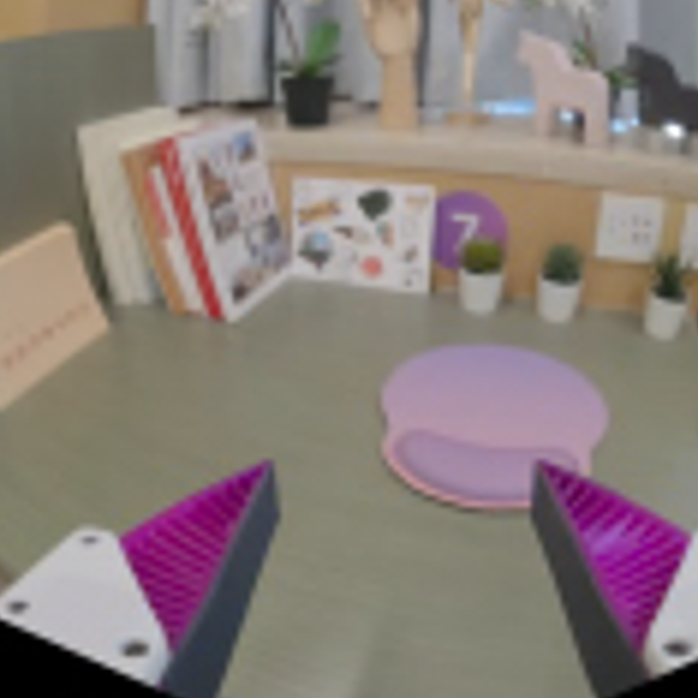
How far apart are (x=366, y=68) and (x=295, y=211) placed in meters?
0.424

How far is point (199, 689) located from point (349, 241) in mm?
700

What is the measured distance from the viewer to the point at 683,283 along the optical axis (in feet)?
2.009

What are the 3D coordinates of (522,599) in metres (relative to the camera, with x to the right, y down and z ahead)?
(0.117, 0.184, 0.328)

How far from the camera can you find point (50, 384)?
1.839 feet

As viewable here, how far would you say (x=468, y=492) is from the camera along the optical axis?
410mm

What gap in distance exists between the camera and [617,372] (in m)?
0.544

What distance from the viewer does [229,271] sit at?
26.35 inches

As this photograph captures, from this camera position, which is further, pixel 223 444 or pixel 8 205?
pixel 8 205

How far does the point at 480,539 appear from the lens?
380 millimetres

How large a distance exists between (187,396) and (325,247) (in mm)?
327

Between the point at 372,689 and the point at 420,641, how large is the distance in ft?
0.161

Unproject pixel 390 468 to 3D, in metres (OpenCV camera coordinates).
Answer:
(0.035, 0.106, 0.454)

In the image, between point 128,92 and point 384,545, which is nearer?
point 384,545

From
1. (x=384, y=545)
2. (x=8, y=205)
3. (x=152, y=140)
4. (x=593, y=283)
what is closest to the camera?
(x=384, y=545)

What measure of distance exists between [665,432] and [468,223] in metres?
0.380

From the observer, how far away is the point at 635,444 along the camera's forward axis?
1.460ft

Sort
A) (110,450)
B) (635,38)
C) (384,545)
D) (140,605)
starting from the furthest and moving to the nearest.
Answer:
(635,38), (110,450), (384,545), (140,605)

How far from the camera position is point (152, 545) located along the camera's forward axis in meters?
0.111

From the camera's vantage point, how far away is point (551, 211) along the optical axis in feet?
2.068

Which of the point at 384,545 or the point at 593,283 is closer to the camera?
the point at 384,545

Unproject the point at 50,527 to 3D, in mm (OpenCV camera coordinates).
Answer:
(-262, 167, 383)

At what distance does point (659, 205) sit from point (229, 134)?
1.908ft
